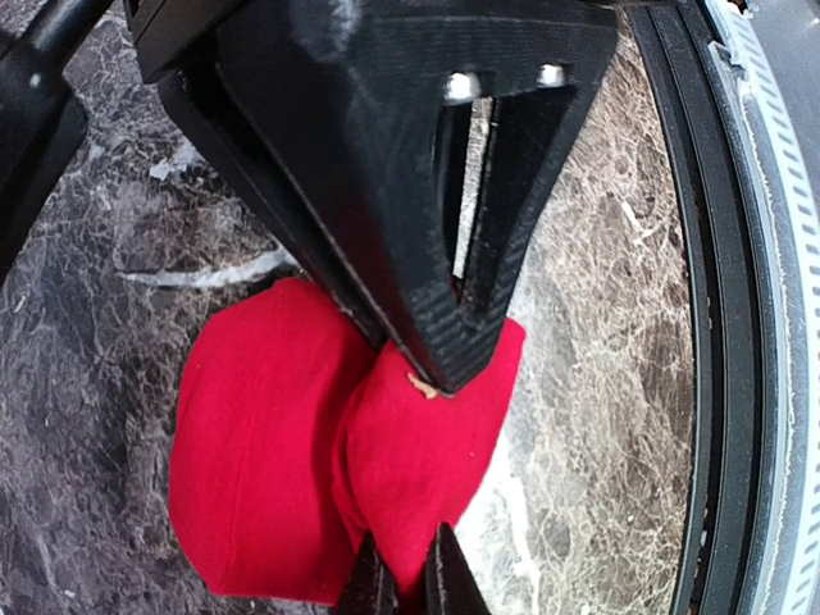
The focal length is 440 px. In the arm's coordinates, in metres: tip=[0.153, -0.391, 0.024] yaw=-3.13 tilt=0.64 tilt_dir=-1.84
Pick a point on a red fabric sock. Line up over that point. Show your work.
Red fabric sock: pixel (309, 442)
Where the gripper would land: (397, 521)
Offset right in the image ≈ -0.021 m
Offset up in the image ≈ 0.022 m
Image right, in the arm's axes = (cos(yaw), sin(yaw)) = (cos(-3.13), sin(-3.13)) = (-1.000, -0.012)
Image up, in the arm's axes = (-sin(yaw), cos(yaw)) = (0.012, -1.000)
Move = offset right × image right + offset up × image up = -0.021 × (-1.000, -0.012) + 0.022 × (0.012, -1.000) = (0.021, -0.022) m
Target = tip + move = (0.153, -0.391) + (0.021, -0.022) = (0.174, -0.413) m
Distance to move = √(0.021² + (-0.022)²) = 0.030 m
Lined up before the move (within 0.02 m)? 0.030 ≥ 0.02, so no
